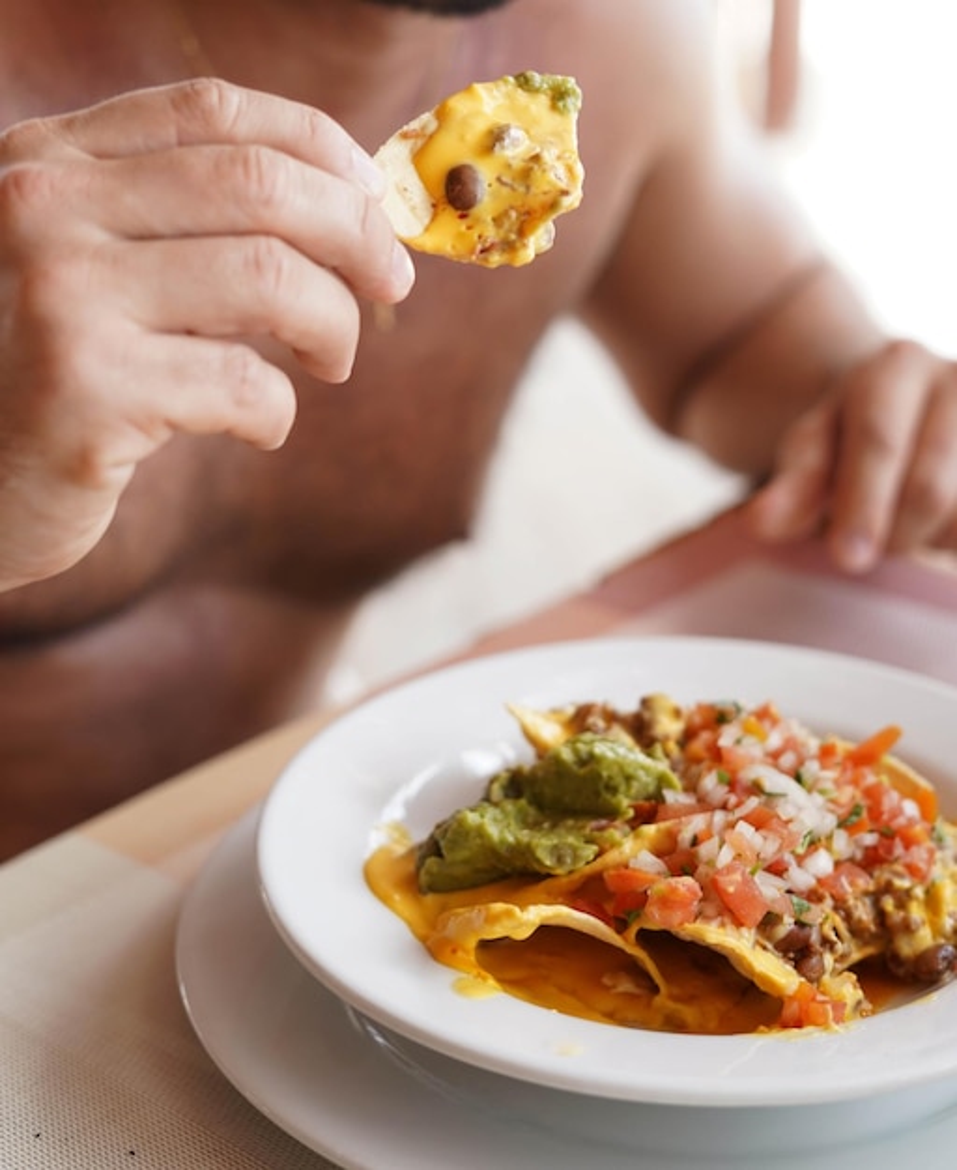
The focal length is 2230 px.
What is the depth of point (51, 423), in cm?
51.4
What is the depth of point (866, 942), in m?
0.537
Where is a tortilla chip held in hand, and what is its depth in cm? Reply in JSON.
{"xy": [486, 171], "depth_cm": 53.4}
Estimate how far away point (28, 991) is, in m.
0.556
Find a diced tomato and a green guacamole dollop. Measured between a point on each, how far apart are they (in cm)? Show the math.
Diced tomato: pixel (741, 894), depth ≈ 51.9 cm
Green guacamole dollop: pixel (544, 815), depth ≈ 56.0 cm
Offset across the image ≈ 4.6 cm
Depth offset = 56.0 − 51.9 = 4.1 cm
Distance = √(offset across the image² + depth offset²) = √(4.6² + 4.1²) = 6.2 cm
